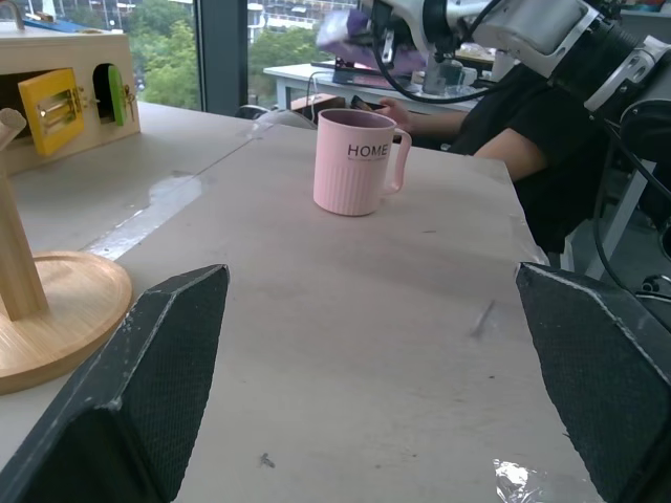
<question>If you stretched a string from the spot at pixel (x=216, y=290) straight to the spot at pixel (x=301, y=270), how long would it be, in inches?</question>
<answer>9.4 in</answer>
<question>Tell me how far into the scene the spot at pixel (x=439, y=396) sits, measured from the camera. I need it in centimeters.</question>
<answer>23.8 cm</answer>
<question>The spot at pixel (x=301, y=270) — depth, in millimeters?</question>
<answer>333 mm</answer>
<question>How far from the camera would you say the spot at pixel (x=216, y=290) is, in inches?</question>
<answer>3.7 in</answer>
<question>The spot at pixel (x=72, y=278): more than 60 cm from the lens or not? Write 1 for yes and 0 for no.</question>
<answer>0</answer>
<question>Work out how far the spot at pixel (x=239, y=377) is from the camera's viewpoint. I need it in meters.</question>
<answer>0.235 m</answer>
